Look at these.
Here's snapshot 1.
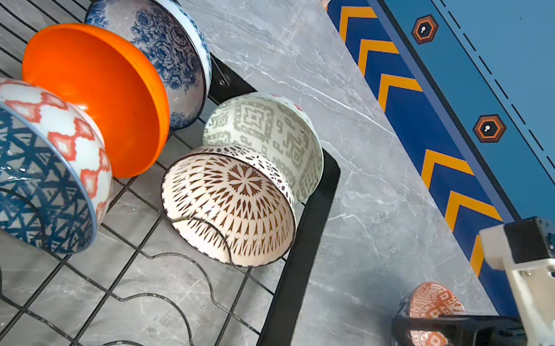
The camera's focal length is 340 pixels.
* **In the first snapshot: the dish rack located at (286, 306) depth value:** 28 centimetres
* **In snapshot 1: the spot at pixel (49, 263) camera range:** 25 centimetres
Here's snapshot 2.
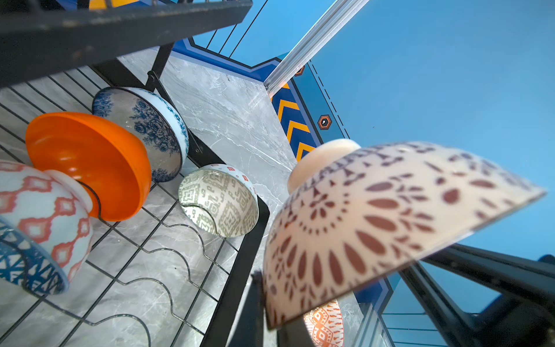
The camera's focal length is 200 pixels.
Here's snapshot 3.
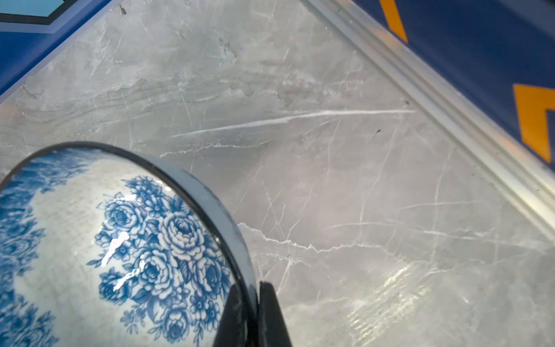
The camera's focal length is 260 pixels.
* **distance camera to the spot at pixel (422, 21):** 26 centimetres
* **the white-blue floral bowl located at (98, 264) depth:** 13 centimetres
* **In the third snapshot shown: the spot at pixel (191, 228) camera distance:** 13 centimetres
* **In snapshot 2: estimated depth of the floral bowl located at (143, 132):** 27 centimetres
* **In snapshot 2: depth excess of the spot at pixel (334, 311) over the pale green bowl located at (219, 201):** 7 centimetres
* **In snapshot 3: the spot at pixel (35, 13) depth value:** 29 centimetres
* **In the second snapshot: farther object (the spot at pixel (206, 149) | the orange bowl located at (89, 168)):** The spot at pixel (206, 149)
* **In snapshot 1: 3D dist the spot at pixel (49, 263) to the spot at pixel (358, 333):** 31 centimetres
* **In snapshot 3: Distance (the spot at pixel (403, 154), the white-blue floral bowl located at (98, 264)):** 23 centimetres
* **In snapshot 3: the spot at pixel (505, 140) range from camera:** 27 centimetres
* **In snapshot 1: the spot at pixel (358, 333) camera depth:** 38 centimetres
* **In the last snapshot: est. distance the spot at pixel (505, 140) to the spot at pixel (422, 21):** 13 centimetres
